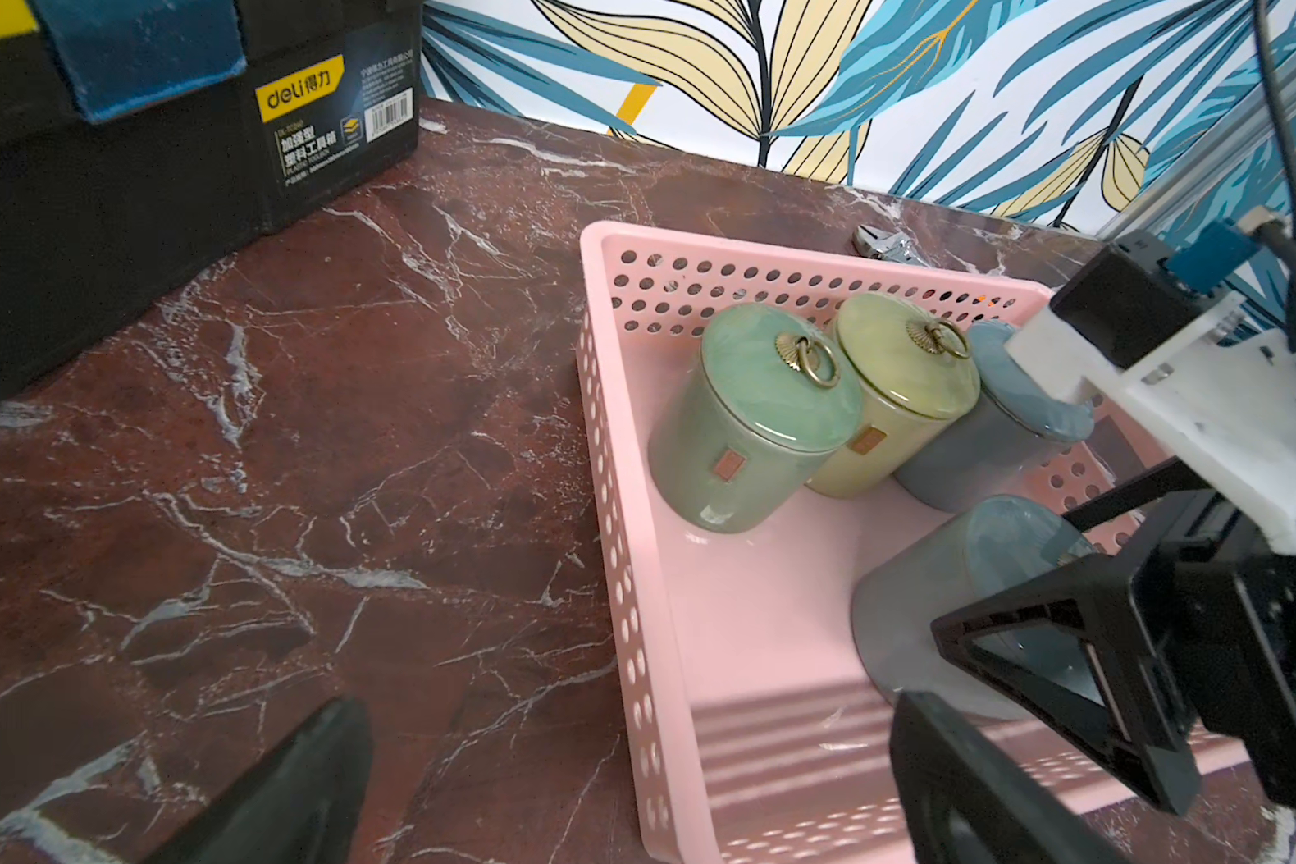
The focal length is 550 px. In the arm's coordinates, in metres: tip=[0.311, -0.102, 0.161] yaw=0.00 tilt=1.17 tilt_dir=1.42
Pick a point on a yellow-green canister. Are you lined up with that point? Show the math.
Yellow-green canister: pixel (906, 350)
Spot straight below the gripper: (503, 802)
Error right in the picture ≈ 0.160 m
Error up in the picture ≈ 0.169 m
Picture right, in the arm's axes = (cos(yaw), sin(yaw)) = (cos(0.00), sin(0.00)) = (1.000, 0.000)
Picture up, in the arm's axes = (-sin(yaw), cos(yaw)) = (0.000, 1.000)
Move = error right · picture right + error up · picture up = 0.160 · (1.000, 0.000) + 0.169 · (0.000, 1.000) = (0.160, 0.169) m
Goal = tip + move = (0.311, -0.102) + (0.160, 0.169) = (0.471, 0.067) m
Length of the move = √(0.160² + 0.169²) = 0.233 m
Lined up (within 0.02 m)? 0.233 ≥ 0.02, so no
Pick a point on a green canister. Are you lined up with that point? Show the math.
Green canister: pixel (764, 415)
Spot straight below the gripper: (503, 802)
Error right in the picture ≈ 0.078 m
Error up in the picture ≈ 0.120 m
Picture right, in the arm's axes = (cos(yaw), sin(yaw)) = (cos(0.00), sin(0.00)) = (1.000, 0.000)
Picture up, in the arm's axes = (-sin(yaw), cos(yaw)) = (0.000, 1.000)
Move = error right · picture right + error up · picture up = 0.078 · (1.000, 0.000) + 0.120 · (0.000, 1.000) = (0.078, 0.120) m
Goal = tip + move = (0.311, -0.102) + (0.078, 0.120) = (0.389, 0.018) m
Length of the move = √(0.078² + 0.120²) = 0.143 m
Lined up (within 0.02 m)? 0.143 ≥ 0.02, so no
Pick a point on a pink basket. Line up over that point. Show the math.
Pink basket: pixel (759, 720)
Spot straight below the gripper: (503, 802)
Error right in the picture ≈ 0.109 m
Error up in the picture ≈ 0.031 m
Picture right, in the arm's axes = (cos(yaw), sin(yaw)) = (cos(0.00), sin(0.00)) = (1.000, 0.000)
Picture up, in the arm's axes = (-sin(yaw), cos(yaw)) = (0.000, 1.000)
Move = error right · picture right + error up · picture up = 0.109 · (1.000, 0.000) + 0.031 · (0.000, 1.000) = (0.109, 0.031) m
Goal = tip + move = (0.311, -0.102) + (0.109, 0.031) = (0.420, -0.071) m
Length of the move = √(0.109² + 0.031²) = 0.113 m
Already lined up (within 0.02 m)? 0.113 ≥ 0.02, so no
